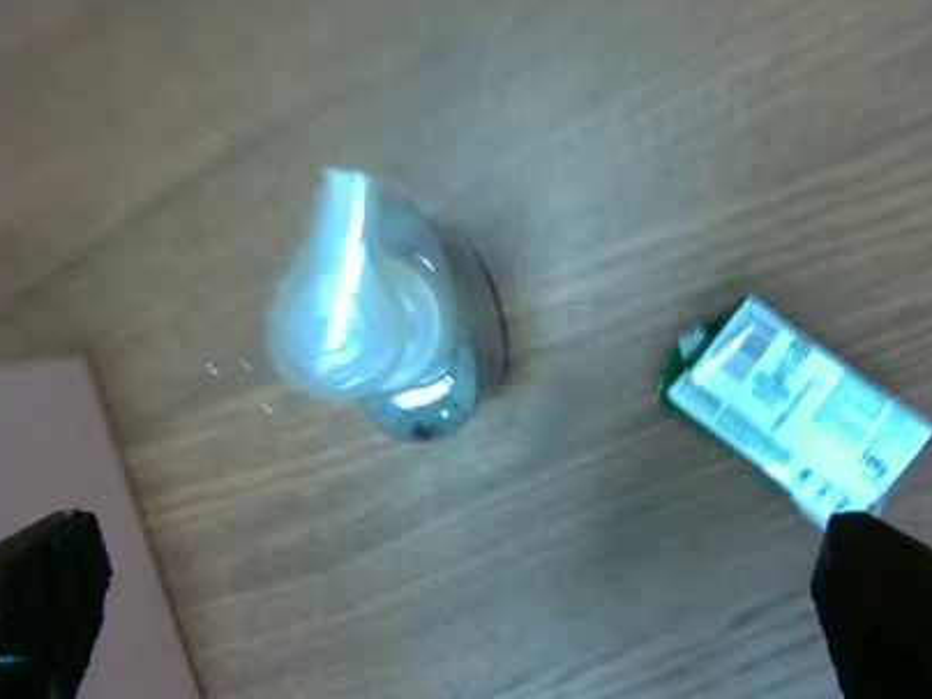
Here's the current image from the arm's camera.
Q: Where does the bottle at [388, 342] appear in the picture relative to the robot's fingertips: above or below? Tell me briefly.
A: The bottle at [388, 342] appears above the robot's fingertips in the picture.
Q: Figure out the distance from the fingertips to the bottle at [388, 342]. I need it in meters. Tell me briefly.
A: It's 0.102 m.
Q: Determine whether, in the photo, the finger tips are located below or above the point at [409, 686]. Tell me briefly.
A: In the photo, the finger tips are above the point at [409, 686].
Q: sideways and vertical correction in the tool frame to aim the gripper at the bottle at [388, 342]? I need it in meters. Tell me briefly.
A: Go 0.016 m left and 0.024 m down.
